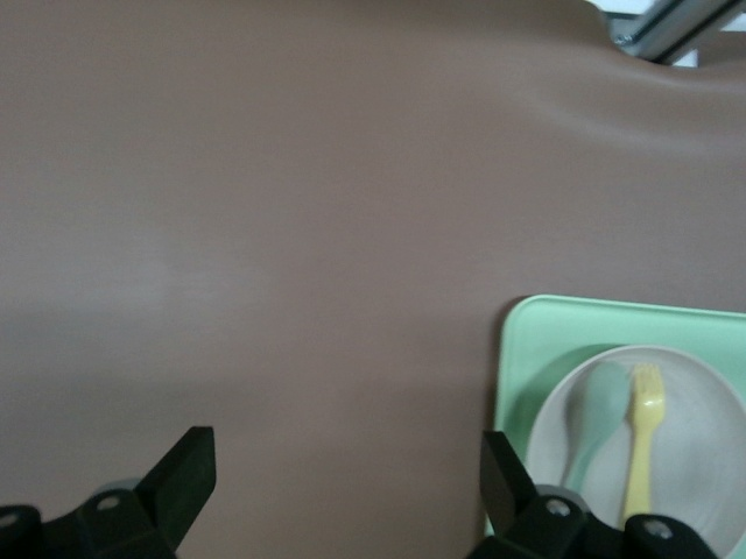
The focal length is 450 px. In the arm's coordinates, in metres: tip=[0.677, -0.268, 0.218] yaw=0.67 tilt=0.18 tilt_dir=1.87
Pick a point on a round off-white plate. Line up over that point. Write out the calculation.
Round off-white plate: pixel (697, 460)
Where the gripper would land: (348, 380)
Error right in the image ≈ 0.294 m
Error up in the image ≈ -0.075 m
Image right, in the arm's axes = (cos(yaw), sin(yaw)) = (cos(0.67), sin(0.67)) = (0.784, 0.621)
Image up, in the arm's axes = (-sin(yaw), cos(yaw)) = (-0.621, 0.784)
Move = error right · image right + error up · image up = 0.294 · (0.784, 0.621) + (-0.075) · (-0.621, 0.784) = (0.277, 0.124) m
Goal = tip + move = (0.677, -0.268) + (0.277, 0.124) = (0.954, -0.144) m
Distance to move = √(0.277² + 0.124²) = 0.303 m
Lined up already (within 0.02 m)? 0.303 ≥ 0.02, so no
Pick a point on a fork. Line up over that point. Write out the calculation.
Fork: pixel (648, 395)
Where the gripper would land: (348, 380)
Error right in the image ≈ 0.248 m
Error up in the image ≈ -0.018 m
Image right, in the arm's axes = (cos(yaw), sin(yaw)) = (cos(0.67), sin(0.67)) = (0.784, 0.621)
Image up, in the arm's axes = (-sin(yaw), cos(yaw)) = (-0.621, 0.784)
Move = error right · image right + error up · image up = 0.248 · (0.784, 0.621) + (-0.018) · (-0.621, 0.784) = (0.206, 0.140) m
Goal = tip + move = (0.677, -0.268) + (0.206, 0.140) = (0.883, -0.128) m
Distance to move = √(0.206² + 0.140²) = 0.249 m
Lined up already (within 0.02 m)? 0.249 ≥ 0.02, so no
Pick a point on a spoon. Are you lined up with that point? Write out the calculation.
Spoon: pixel (599, 401)
Where the gripper would land: (348, 380)
Error right in the image ≈ 0.207 m
Error up in the image ≈ -0.021 m
Image right, in the arm's axes = (cos(yaw), sin(yaw)) = (cos(0.67), sin(0.67)) = (0.784, 0.621)
Image up, in the arm's axes = (-sin(yaw), cos(yaw)) = (-0.621, 0.784)
Move = error right · image right + error up · image up = 0.207 · (0.784, 0.621) + (-0.021) · (-0.621, 0.784) = (0.175, 0.112) m
Goal = tip + move = (0.677, -0.268) + (0.175, 0.112) = (0.852, -0.156) m
Distance to move = √(0.175² + 0.112²) = 0.208 m
Lined up (within 0.02 m)? 0.208 ≥ 0.02, so no
